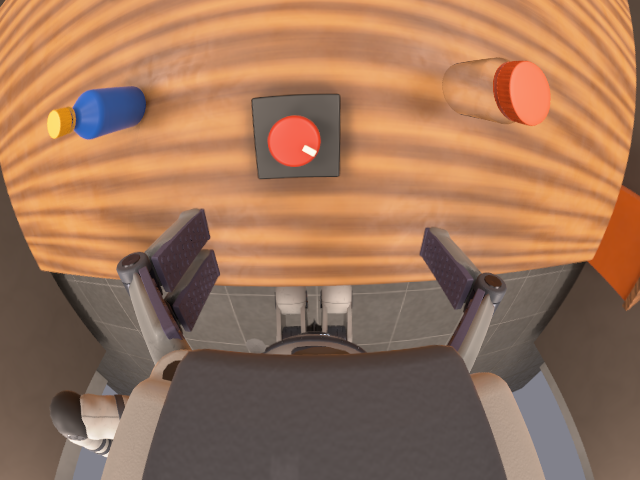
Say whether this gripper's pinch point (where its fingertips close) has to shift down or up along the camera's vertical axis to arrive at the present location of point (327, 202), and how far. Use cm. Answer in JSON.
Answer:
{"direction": "up", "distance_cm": 4.8}

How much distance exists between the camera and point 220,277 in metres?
0.365

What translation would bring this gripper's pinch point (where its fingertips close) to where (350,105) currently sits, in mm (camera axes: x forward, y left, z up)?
(108, -35, 149)

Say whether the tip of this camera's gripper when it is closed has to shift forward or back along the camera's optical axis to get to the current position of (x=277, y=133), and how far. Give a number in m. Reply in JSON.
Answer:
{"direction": "forward", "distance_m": 0.067}

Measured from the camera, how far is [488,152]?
0.262 metres

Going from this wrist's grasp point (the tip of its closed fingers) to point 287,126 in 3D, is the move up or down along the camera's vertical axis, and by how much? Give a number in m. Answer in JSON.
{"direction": "up", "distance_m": 0.100}

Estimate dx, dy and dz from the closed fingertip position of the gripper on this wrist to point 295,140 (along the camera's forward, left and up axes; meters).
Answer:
(0.071, 0.020, 0.089)

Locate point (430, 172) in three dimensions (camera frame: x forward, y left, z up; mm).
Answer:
(281, -140, 85)

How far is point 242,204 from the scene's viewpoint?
301mm

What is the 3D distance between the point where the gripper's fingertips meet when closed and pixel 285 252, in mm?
214

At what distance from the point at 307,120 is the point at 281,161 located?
0.044 meters

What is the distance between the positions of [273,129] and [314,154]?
1.70 inches

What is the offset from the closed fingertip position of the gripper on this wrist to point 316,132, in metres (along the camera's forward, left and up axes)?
(0.068, 0.002, 0.095)

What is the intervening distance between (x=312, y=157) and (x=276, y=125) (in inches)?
1.72

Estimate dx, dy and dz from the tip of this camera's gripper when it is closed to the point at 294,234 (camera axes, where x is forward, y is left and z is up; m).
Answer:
(0.193, 0.033, 0.008)

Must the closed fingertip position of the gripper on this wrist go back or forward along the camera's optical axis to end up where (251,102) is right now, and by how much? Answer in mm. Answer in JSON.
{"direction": "forward", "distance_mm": 80}

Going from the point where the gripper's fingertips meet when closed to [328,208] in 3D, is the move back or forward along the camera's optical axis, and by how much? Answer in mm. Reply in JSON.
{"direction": "forward", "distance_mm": 174}

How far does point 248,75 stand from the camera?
21.8cm

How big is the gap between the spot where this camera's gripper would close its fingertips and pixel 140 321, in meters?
0.095

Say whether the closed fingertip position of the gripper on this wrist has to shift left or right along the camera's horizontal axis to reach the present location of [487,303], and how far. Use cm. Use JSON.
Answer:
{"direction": "right", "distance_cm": 6.5}
